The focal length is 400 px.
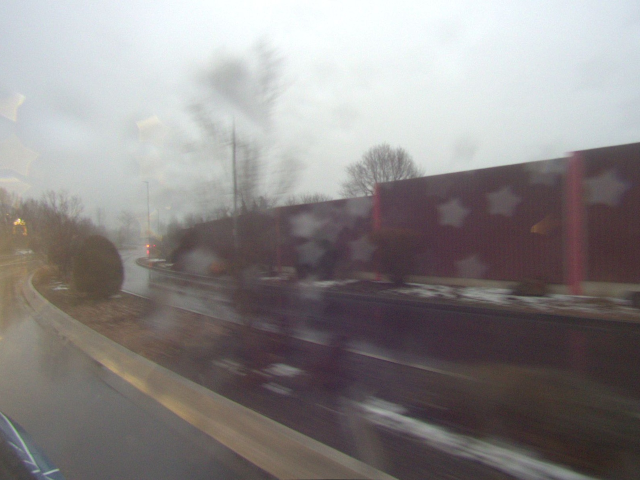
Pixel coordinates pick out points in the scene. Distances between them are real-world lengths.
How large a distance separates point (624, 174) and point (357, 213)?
306 inches

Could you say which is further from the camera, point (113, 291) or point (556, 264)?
point (113, 291)

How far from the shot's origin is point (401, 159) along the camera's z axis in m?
51.7

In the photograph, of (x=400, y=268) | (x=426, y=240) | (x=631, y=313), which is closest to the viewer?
(x=631, y=313)

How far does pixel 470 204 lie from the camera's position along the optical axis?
11115 millimetres

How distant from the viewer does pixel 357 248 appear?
1421 centimetres

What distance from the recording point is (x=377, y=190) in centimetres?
1354

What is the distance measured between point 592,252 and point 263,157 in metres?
8.30

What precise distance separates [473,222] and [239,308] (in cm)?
994

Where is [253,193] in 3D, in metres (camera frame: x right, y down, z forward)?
(-0.76, -0.52, 4.62)

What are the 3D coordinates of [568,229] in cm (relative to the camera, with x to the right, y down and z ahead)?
(596, -23, 932)

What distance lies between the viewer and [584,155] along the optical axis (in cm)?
899

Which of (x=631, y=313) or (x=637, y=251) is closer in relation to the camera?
(x=631, y=313)

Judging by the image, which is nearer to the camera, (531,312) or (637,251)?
(531,312)

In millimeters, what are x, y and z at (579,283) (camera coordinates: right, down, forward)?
(6133, 985, 9209)

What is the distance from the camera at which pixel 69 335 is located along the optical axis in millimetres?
16517

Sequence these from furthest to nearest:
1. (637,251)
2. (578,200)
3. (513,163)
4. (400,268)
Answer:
1. (400,268)
2. (513,163)
3. (578,200)
4. (637,251)

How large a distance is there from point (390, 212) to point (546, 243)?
4.80 meters

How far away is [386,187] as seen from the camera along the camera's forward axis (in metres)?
13.1

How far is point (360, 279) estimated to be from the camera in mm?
14006

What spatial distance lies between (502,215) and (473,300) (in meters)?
2.77

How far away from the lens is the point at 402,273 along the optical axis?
36.9 ft

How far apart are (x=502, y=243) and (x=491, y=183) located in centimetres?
159
